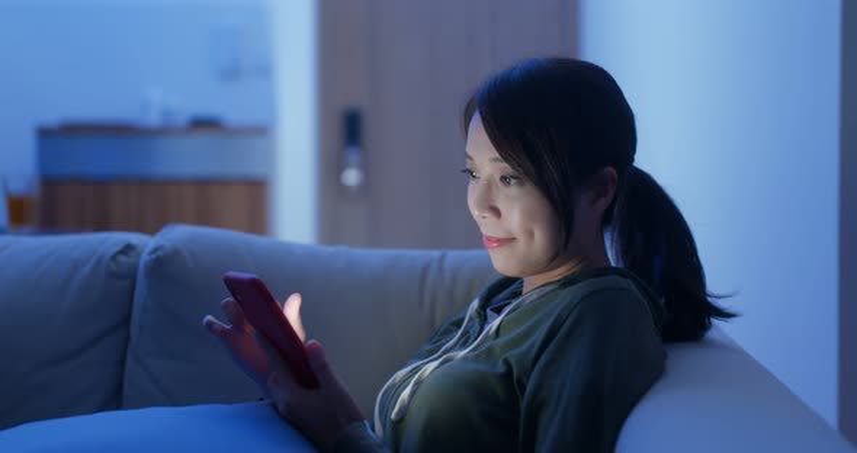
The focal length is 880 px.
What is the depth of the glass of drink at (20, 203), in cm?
407.4
